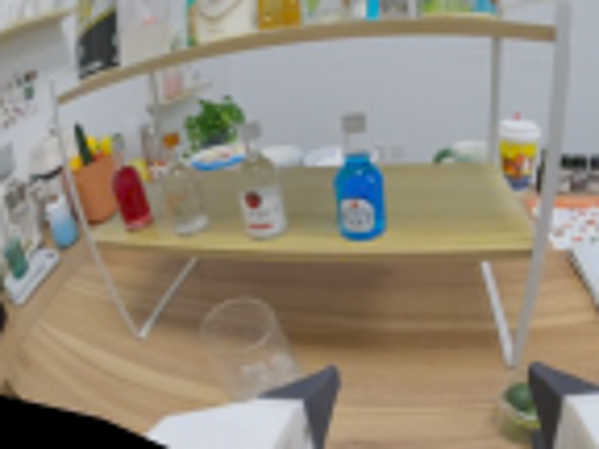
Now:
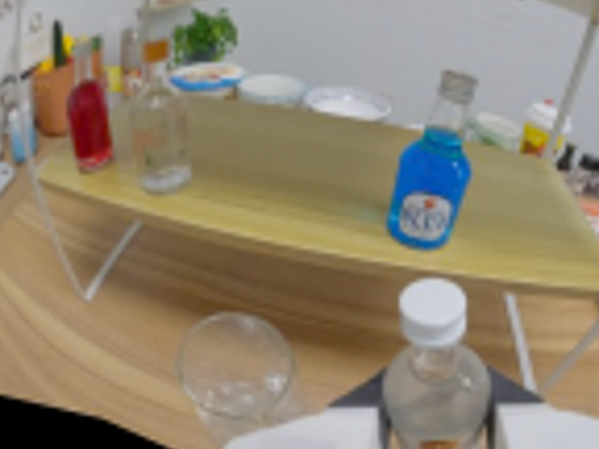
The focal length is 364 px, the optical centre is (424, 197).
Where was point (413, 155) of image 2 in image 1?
[341, 176]
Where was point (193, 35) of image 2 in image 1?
[204, 123]
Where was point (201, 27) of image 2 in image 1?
[210, 114]
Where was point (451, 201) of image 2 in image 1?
[369, 200]
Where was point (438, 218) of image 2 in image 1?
[364, 214]
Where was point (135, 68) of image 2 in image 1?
[157, 159]
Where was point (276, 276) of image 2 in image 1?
[293, 301]
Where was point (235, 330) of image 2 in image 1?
[243, 312]
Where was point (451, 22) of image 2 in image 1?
[439, 64]
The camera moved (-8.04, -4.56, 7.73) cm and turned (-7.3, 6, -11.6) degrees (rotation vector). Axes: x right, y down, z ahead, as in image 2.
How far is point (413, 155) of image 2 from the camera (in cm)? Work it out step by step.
Match in image 1: (341, 176)
Lens distortion: small
With the camera's turn undone = (341, 176) rotated by (7.3, -6, 11.6) degrees = (309, 107)
Disparity in x = 309 − 413 = -104 px
Pixels from centre = 309 − 424 = -115 px
Depth = (focal length × move right − pixels from centre × move ahead) / disparity = (364 × (-8.04) − (-115) × 7.73) / (-104) = (-2926.56 − (-888.95)) / (-104) = -2037.61 / (-104) = 19.6 cm
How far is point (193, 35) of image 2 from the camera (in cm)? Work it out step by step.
Match in image 1: (204, 123)
Lens distortion: too large to triangulate
Estimated depth ≈ 107.7 cm
